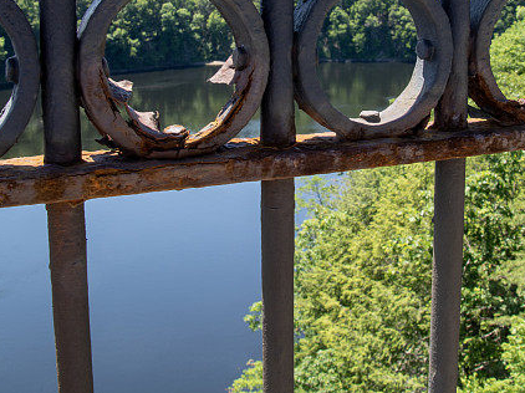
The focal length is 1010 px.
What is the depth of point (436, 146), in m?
0.684
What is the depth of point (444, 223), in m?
0.708
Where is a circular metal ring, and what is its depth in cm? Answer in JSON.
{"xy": [120, 93], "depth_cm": 61.5}
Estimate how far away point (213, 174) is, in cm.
62.8
